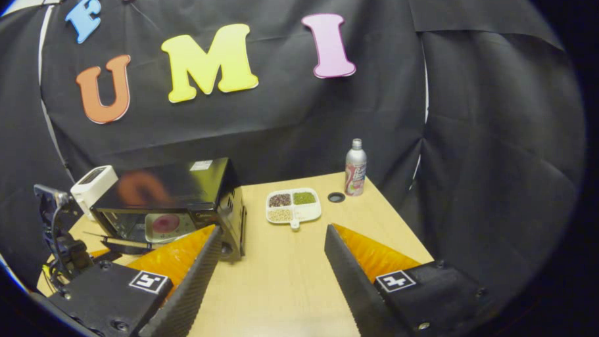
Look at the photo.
Give me the range from the camera to the can located at (354, 168). (in cm) Roughly is fine. Reply in plain English.
Roughly 62 cm from the viewpoint.
What depth does the camera see the oven located at (176, 202) at in cm? Roughly is fine. Reply in plain English.
37 cm from the camera.
Need to know if the spot at (205, 43) is further from the camera than the spot at (254, 253). Write 1 for yes and 0 for no.
1
Compared to the spot at (371, 246), how much farther from the lens is the spot at (202, 82) in cm? Roughly is fine. Reply in plain English.
I'd say 55 cm.
Where along the depth axis is the spot at (433, 246), counting from the camera in cm? Roughly is fine. Reply in plain English.
About 83 cm from the camera.
